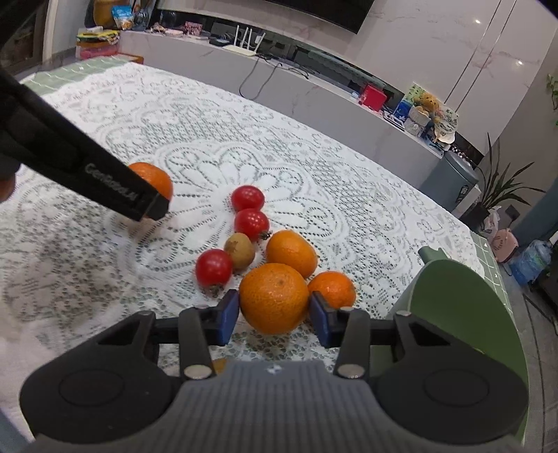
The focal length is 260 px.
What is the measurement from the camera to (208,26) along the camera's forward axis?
4.624ft

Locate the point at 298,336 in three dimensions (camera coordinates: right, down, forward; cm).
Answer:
(1.9, 8.0, 19.4)

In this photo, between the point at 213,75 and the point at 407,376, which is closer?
the point at 407,376

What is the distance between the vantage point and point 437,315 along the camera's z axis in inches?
8.81

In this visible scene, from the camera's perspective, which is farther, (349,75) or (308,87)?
(349,75)

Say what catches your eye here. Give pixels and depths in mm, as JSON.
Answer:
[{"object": "small brown fruit", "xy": [240, 248], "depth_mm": 201}]

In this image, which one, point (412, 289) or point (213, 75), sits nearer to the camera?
point (412, 289)

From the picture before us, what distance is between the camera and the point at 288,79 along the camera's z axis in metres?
1.306

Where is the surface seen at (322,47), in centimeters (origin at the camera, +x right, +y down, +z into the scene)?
(30.6, -118.5, 133.0)

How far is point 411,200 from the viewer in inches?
17.09

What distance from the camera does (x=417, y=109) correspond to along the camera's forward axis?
129.6cm

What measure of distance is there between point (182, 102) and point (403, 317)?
44.7 cm

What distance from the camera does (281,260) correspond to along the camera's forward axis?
20.1cm

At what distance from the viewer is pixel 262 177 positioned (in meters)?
0.313

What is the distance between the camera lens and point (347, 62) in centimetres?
137.7

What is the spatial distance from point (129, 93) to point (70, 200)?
283 millimetres

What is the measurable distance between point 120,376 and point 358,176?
42.3cm

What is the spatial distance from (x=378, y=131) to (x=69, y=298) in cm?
156.0
